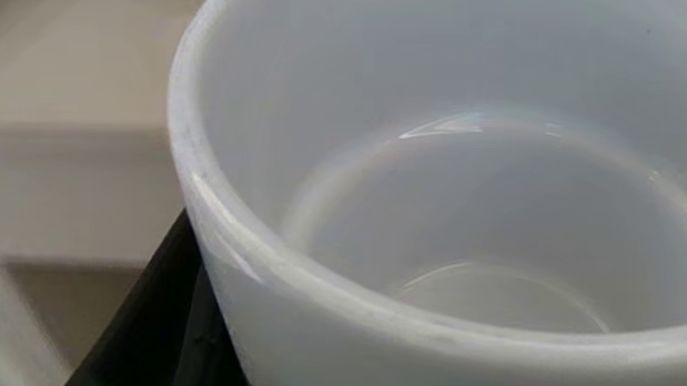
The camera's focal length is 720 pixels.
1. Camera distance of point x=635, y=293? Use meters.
Approx. 0.122 meters
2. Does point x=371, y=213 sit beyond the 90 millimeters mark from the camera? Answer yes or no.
Yes
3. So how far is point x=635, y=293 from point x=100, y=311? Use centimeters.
Approx. 48.8 centimeters
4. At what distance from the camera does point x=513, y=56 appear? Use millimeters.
Approx. 126 millimeters
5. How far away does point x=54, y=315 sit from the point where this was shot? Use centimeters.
Approx. 50.8 centimeters
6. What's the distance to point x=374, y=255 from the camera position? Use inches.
Approx. 5.2 inches
